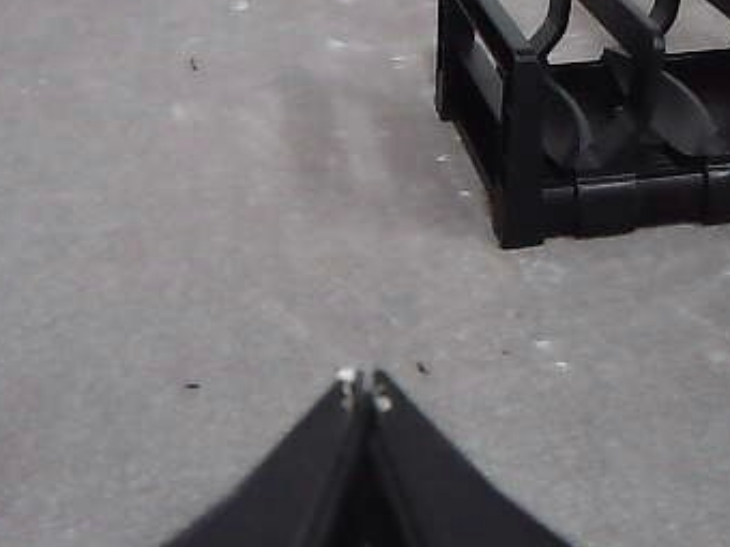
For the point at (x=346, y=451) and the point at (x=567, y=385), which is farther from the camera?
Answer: the point at (x=567, y=385)
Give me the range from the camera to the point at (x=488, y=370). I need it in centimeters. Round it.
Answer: 32cm
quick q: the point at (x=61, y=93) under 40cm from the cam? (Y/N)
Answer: N
